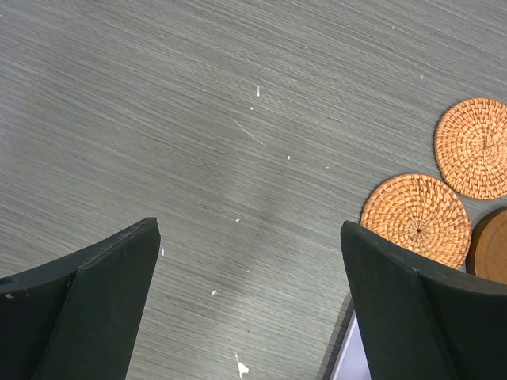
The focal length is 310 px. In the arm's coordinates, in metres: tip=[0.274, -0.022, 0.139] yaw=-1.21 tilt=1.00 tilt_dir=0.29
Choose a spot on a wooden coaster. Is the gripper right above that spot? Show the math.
Wooden coaster: pixel (486, 261)
Where the gripper would land: (234, 226)
Offset right in the picture ~ 0.229 m
Offset up in the picture ~ -0.030 m
Picture right, in the arm's axes = (cos(yaw), sin(yaw)) = (cos(-1.21), sin(-1.21)) = (0.353, -0.936)
Picture up, in the arm's axes = (-sin(yaw), cos(yaw)) = (0.936, 0.353)
Move = offset right * picture right + offset up * picture up = 0.229 * (0.353, -0.936) + (-0.030) * (0.936, 0.353) = (0.053, -0.225) m
Target = tip + move = (0.274, -0.022) + (0.053, -0.225) = (0.327, -0.247) m
Length of the move = sqrt(0.053**2 + (-0.225)**2) = 0.231 m
Lined up (within 0.02 m)? 0.231 >= 0.02, so no
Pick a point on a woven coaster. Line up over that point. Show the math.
Woven coaster: pixel (413, 210)
Where the gripper would land: (234, 226)
Offset right in the picture ~ 0.162 m
Offset up in the picture ~ 0.017 m
Picture right, in the arm's axes = (cos(yaw), sin(yaw)) = (cos(-1.21), sin(-1.21)) = (0.353, -0.936)
Picture up, in the arm's axes = (-sin(yaw), cos(yaw)) = (0.936, 0.353)
Move = offset right * picture right + offset up * picture up = 0.162 * (0.353, -0.936) + 0.017 * (0.936, 0.353) = (0.073, -0.146) m
Target = tip + move = (0.274, -0.022) + (0.073, -0.146) = (0.347, -0.168) m
Length of the move = sqrt(0.073**2 + (-0.146)**2) = 0.163 m
Lined up already (within 0.02 m)? 0.163 >= 0.02, so no
